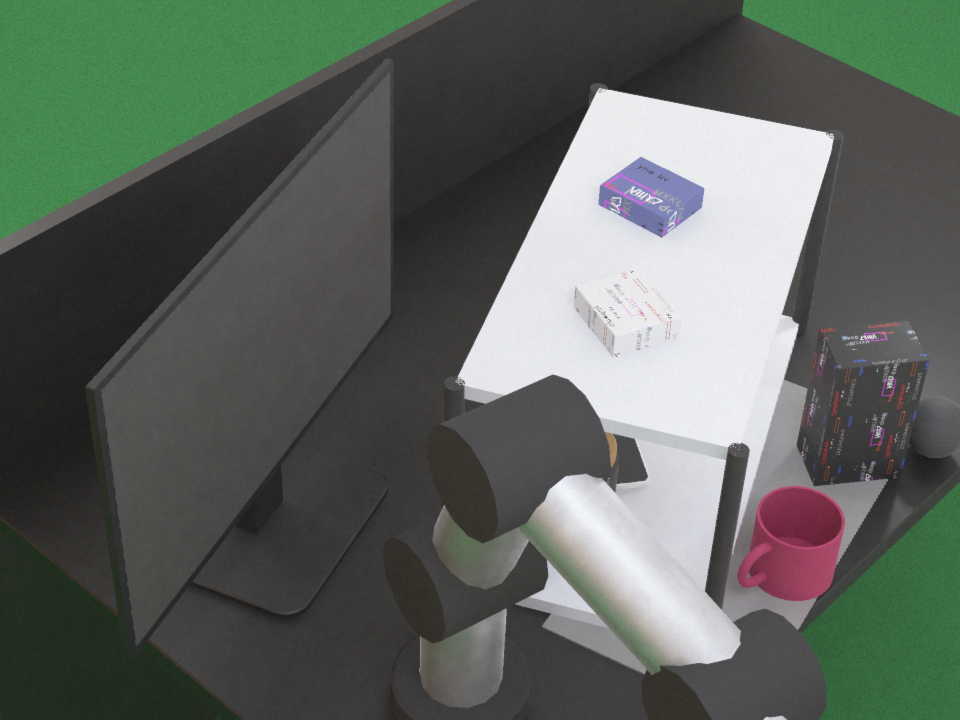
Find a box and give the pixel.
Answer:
[651,196]

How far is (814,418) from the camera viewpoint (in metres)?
2.00

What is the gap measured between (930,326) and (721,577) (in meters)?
0.61

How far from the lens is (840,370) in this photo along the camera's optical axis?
190.9 centimetres

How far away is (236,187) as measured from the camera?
2088 mm

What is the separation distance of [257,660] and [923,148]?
1.20 meters

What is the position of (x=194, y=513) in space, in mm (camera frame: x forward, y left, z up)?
(1744, 264, -142)

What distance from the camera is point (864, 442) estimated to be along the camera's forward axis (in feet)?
6.51

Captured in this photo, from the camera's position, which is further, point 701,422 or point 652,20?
point 652,20

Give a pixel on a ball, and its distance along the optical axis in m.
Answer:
(936, 427), 2.013 m

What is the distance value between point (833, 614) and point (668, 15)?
2.957 ft

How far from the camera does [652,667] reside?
1494 mm

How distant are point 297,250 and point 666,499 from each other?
0.48 m

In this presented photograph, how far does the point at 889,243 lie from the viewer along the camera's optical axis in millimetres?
2348

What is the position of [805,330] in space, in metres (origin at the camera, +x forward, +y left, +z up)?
(2.206, -0.381, 0.034)

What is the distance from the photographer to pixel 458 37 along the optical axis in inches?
89.21

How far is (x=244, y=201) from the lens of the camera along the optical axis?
6.924 ft

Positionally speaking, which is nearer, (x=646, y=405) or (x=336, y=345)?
(x=646, y=405)
